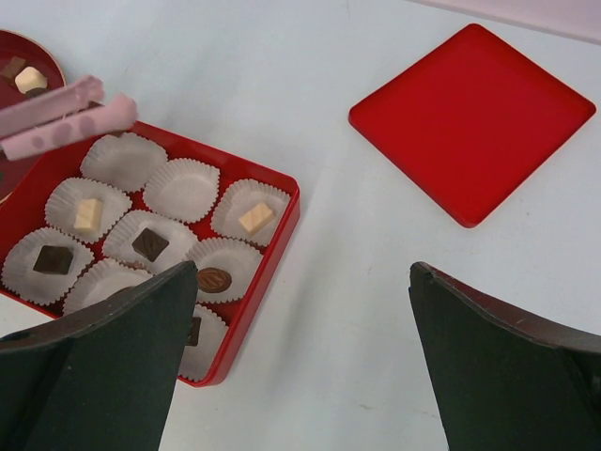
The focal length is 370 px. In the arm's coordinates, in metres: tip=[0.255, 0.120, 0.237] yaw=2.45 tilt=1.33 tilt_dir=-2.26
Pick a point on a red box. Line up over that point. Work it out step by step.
Red box: pixel (22, 211)
Going straight down, the gripper lands at: (306, 344)
Gap right in the image ~ -0.274 m
Gap up in the image ~ 0.115 m
Image right, in the arm's axes = (cos(yaw), sin(yaw)) = (cos(2.45), sin(2.45)) = (-0.770, 0.638)
Image up, in the arm's axes = (-sin(yaw), cos(yaw)) = (-0.638, -0.770)
Move = gap right * image right + gap up * image up = -0.274 * (-0.770, 0.638) + 0.115 * (-0.638, -0.770) = (0.138, -0.263) m
Goal = tip + move = (0.255, 0.120) + (0.138, -0.263) = (0.393, -0.143) m
Length of the move = sqrt(0.138**2 + (-0.263)**2) = 0.297 m
Lined up before the move (within 0.02 m)? 0.297 >= 0.02, so no
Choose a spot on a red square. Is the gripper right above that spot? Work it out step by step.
Red square: pixel (474, 116)
Going straight down, the gripper lands at: (306, 344)
Gap right in the image ~ 0.206 m
Gap up in the image ~ 0.263 m
Image right, in the arm's axes = (cos(yaw), sin(yaw)) = (cos(2.45), sin(2.45)) = (-0.770, 0.638)
Image up, in the arm's axes = (-sin(yaw), cos(yaw)) = (-0.638, -0.770)
Move = gap right * image right + gap up * image up = 0.206 * (-0.770, 0.638) + 0.263 * (-0.638, -0.770) = (-0.326, -0.071) m
Goal = tip + move = (0.255, 0.120) + (-0.326, -0.071) = (-0.071, 0.049) m
Length of the move = sqrt((-0.326)**2 + (-0.071)**2) = 0.334 m
Lined up (within 0.02 m)? 0.334 >= 0.02, so no
